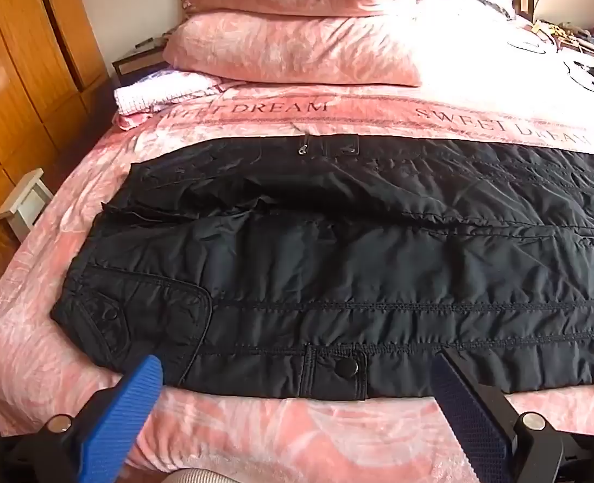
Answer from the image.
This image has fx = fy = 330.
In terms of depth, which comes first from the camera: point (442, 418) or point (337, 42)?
Of point (442, 418) and point (337, 42), nearest the camera position is point (442, 418).

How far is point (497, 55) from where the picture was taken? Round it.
From where the picture was taken, point (497, 55) is about 84 cm away.

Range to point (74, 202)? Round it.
Measured from the camera, point (74, 202) is 55 cm away.

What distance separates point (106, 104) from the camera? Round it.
Relative to the camera, point (106, 104) sits at a depth of 190 cm.

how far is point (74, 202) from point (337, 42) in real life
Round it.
In the real scene, point (337, 42) and point (74, 202) are separated by 64 cm, point to point.

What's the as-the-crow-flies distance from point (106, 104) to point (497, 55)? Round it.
distance from point (106, 104) to point (497, 55) is roughly 228 cm

